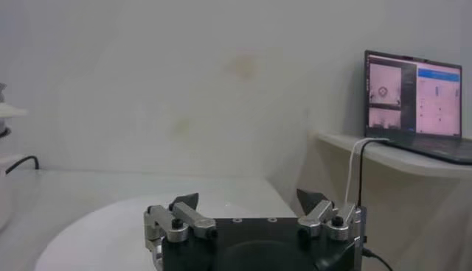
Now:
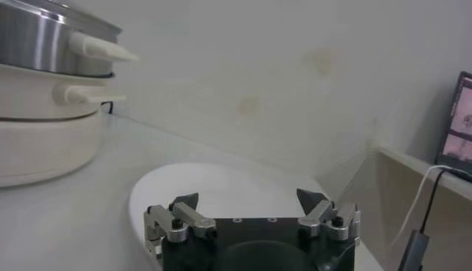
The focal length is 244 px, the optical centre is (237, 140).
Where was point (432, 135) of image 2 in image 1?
[359, 111]
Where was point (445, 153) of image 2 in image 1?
[370, 125]
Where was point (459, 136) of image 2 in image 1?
[379, 107]
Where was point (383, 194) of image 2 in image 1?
[333, 177]
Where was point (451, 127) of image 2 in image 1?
[370, 101]
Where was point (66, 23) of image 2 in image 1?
out of view
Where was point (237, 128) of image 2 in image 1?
[176, 150]
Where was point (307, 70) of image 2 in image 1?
[229, 78]
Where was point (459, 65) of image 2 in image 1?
[362, 46]
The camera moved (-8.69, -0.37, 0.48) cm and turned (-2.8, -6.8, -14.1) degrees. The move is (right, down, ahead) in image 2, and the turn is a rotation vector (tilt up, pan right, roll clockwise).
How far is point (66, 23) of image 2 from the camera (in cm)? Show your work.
Same point in image 1: out of view, so can't triangulate
Estimated depth ≈ 26.9 cm
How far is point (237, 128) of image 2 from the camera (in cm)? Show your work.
Same point in image 1: (176, 150)
Lens distortion: small
Corrected for the turn = (176, 150) rotated by (2.8, 6.8, 14.1) degrees = (207, 127)
Shift in x = 207 − 237 = -30 px
Pixels from centre = 207 − 237 = -30 px
Depth = (focal length × move right − pixels from centre × move ahead) ÷ shift = (244 × (-8.69) − (-30) × 0.48) ÷ (-30) = (-2120.36 − (-14.4)) ÷ (-30) = -2105.96 ÷ (-30) = 70.2 cm
